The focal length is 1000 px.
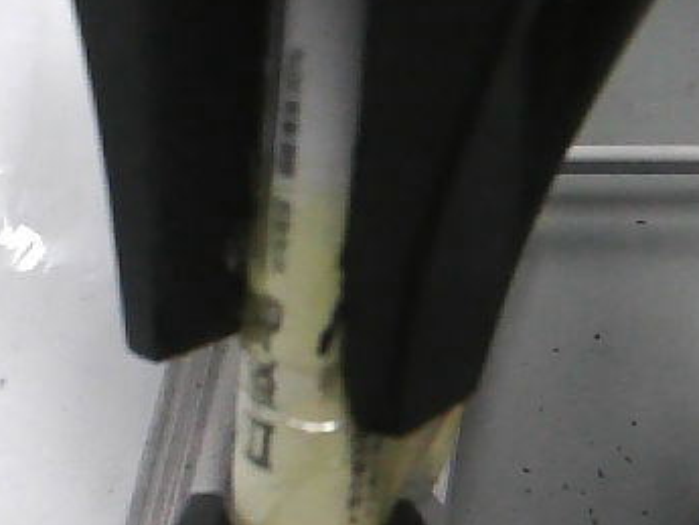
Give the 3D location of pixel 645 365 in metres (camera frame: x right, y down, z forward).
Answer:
(0.308, 0.108, 1.058)

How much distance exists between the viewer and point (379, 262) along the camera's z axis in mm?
83

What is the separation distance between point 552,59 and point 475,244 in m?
0.02

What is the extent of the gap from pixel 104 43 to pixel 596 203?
1069 mm

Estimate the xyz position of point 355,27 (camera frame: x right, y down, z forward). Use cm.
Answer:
(0.0, -2.0, 8.4)

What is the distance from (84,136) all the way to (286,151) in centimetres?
14.9

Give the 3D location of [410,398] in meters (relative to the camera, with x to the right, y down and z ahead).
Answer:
(0.005, 0.012, 0.090)

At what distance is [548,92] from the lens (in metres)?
0.09

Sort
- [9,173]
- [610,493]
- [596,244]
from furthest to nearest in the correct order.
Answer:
[596,244]
[610,493]
[9,173]

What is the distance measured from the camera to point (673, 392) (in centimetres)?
104.8

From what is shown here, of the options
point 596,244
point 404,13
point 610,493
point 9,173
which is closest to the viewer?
point 404,13

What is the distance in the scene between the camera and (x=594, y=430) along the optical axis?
104.1 cm

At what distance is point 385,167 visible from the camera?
3.11 inches

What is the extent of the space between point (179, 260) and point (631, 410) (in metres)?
1.01

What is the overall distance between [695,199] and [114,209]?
1.08 metres

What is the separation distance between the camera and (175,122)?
8.8 cm

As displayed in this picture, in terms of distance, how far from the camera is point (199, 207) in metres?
0.09

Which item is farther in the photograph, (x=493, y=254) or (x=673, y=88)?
(x=673, y=88)

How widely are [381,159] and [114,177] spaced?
1.09 inches

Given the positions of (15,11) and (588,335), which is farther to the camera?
(588,335)

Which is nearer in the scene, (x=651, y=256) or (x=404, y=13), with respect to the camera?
(x=404, y=13)

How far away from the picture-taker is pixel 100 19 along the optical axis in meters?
0.09

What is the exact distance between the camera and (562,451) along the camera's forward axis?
1038 mm
